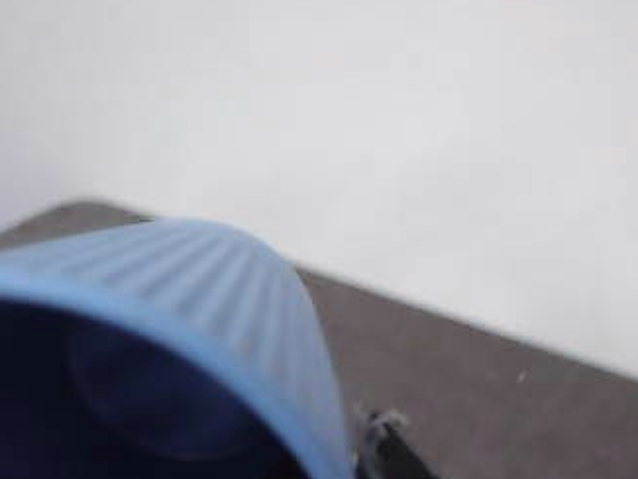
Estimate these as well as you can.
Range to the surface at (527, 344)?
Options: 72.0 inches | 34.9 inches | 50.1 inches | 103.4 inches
34.9 inches
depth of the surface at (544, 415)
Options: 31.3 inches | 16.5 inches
31.3 inches
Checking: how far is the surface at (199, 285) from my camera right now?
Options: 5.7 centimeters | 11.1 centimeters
11.1 centimeters
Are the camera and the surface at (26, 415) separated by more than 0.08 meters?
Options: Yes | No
Yes
